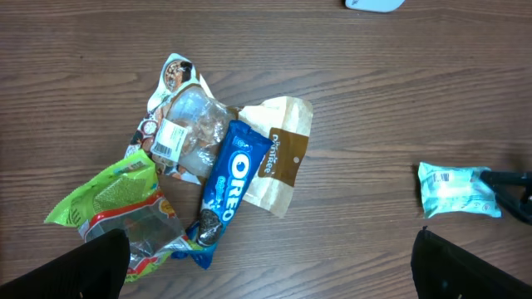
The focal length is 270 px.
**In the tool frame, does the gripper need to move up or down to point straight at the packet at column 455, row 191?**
down

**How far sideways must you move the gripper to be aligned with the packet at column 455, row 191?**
right: 28.0 cm

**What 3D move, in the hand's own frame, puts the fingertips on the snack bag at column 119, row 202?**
left: 17.0 cm, down: 11.8 cm, forward: 18.0 cm

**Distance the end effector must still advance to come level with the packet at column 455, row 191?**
~26.2 cm

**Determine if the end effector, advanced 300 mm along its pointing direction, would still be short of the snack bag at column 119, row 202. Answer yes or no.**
no

